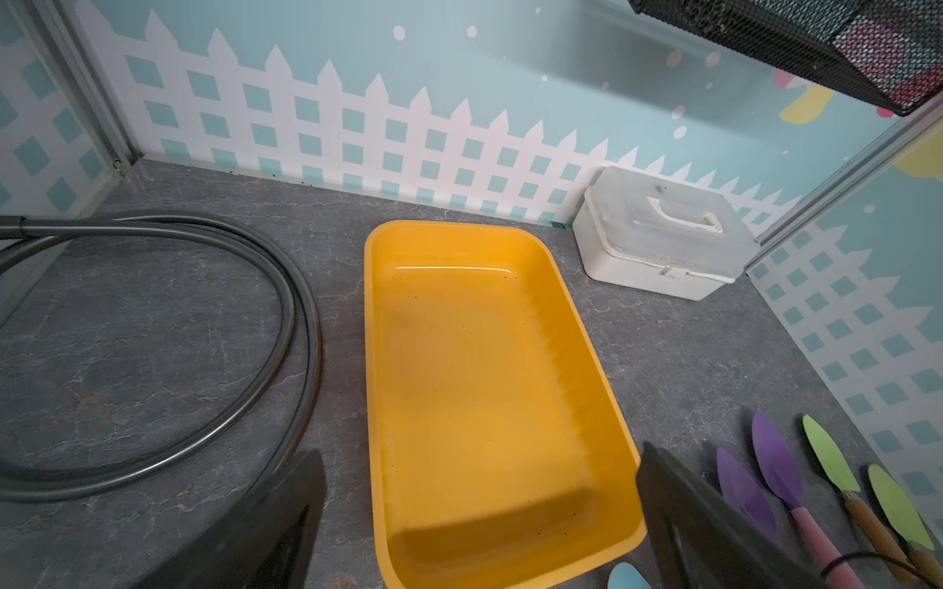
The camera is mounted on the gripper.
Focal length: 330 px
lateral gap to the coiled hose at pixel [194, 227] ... 12.8 in left
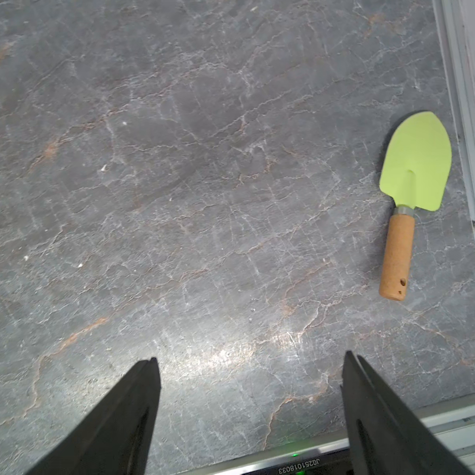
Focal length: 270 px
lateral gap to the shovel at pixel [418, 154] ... 7.2 in right
